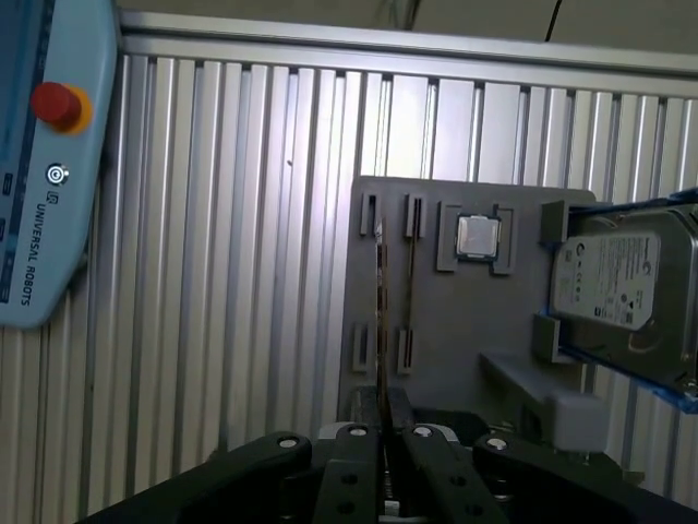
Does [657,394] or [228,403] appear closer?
[657,394]

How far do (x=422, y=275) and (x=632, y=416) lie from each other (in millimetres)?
226

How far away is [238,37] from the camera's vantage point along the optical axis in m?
0.359

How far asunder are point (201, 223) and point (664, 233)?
32.6 cm

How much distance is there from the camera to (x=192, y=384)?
0.368 m

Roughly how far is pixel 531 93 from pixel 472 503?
1.190 feet

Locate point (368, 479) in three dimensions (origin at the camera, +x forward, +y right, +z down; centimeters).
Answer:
(9.0, 0.4, 4.5)

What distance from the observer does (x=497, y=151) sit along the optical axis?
362 mm

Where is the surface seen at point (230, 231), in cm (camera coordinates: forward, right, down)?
(36.3, -10.0, -2.9)

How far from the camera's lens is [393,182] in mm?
356

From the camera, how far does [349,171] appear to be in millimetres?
362

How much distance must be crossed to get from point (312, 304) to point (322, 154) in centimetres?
12.6

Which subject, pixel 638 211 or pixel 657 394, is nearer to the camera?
pixel 657 394

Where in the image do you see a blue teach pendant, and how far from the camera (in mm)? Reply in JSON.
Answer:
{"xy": [44, 164], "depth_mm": 321}

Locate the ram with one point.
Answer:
(381, 316)

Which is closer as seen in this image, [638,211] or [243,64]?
[638,211]

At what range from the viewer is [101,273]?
0.363 m

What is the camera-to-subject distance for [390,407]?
0.463 feet

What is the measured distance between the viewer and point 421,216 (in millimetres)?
340
